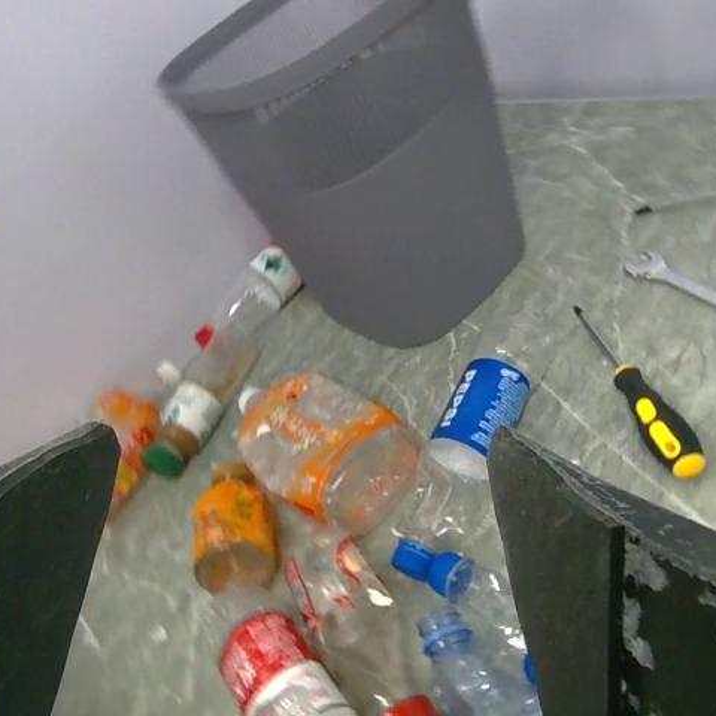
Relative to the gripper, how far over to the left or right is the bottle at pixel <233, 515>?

left 2.7 inches

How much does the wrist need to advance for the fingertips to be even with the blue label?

8.3 inches

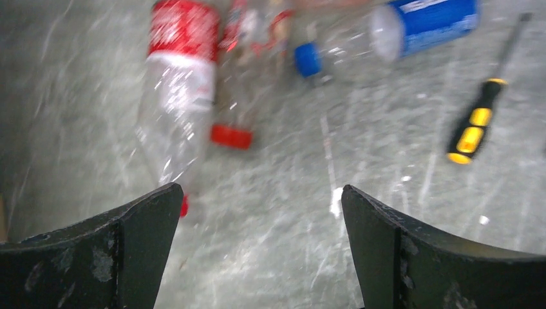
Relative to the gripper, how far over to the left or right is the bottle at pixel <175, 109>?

left 3.0 inches

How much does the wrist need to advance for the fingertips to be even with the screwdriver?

5.1 inches

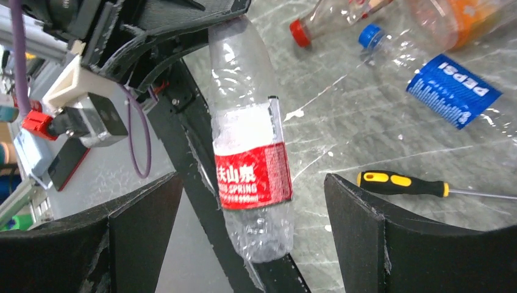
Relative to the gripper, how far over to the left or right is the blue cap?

right 5.8 inches

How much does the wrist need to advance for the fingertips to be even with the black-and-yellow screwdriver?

3.8 inches

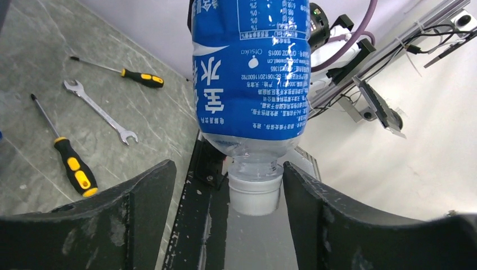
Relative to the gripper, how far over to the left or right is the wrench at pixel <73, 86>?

left 12.1 inches

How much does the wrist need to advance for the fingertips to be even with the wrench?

10.9 inches

